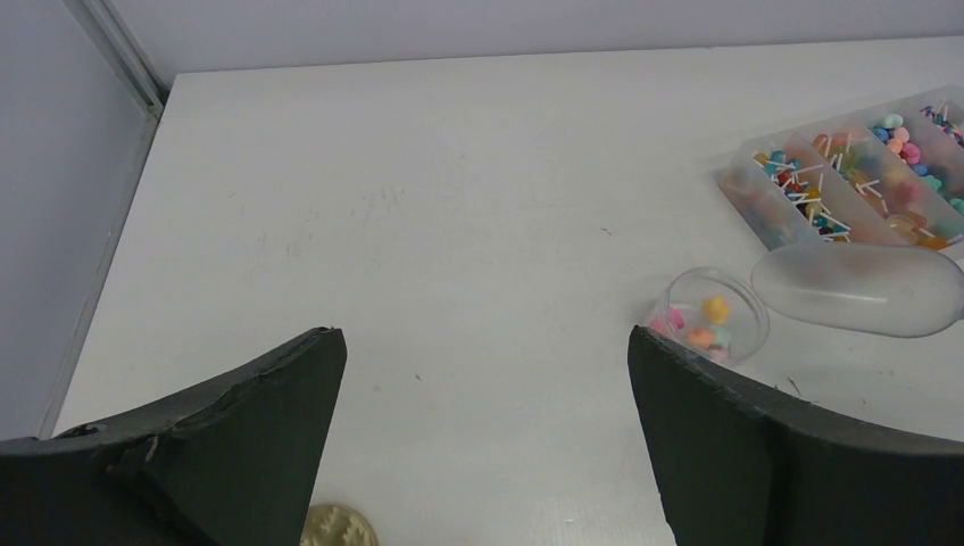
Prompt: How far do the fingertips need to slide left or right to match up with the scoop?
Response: Right 0.241 m.

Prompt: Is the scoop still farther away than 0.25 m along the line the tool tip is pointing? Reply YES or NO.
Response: NO.

